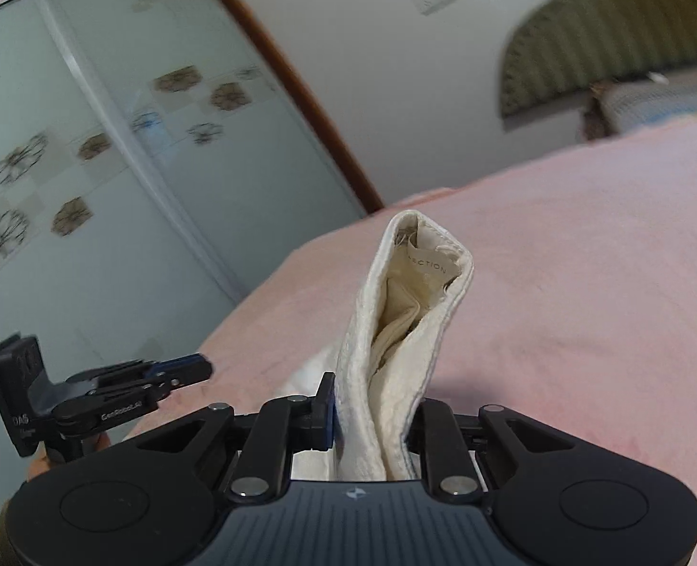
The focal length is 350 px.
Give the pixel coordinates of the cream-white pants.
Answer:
(407, 322)

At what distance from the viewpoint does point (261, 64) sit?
1421 mm

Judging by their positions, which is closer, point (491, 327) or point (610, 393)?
point (610, 393)

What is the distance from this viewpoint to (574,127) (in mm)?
1021

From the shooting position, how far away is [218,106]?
1.237 metres

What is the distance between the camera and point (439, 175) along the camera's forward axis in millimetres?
1499

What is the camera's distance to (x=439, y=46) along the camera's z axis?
3.696ft

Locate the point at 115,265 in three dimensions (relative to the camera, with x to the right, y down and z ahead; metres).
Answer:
(-0.689, -0.060, 0.892)

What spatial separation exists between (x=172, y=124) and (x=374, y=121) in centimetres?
86.4

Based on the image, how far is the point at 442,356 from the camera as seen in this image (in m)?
0.314

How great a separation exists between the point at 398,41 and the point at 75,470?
5.099 ft

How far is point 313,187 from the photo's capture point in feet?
4.993

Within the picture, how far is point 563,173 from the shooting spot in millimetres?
455

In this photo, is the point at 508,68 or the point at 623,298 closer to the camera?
the point at 623,298

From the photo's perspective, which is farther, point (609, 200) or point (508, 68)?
point (508, 68)

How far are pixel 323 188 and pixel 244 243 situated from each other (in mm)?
503

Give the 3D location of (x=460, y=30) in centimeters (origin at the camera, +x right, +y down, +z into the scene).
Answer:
(40.8, -95.3, 104.2)

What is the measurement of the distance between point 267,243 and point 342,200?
48.9 cm
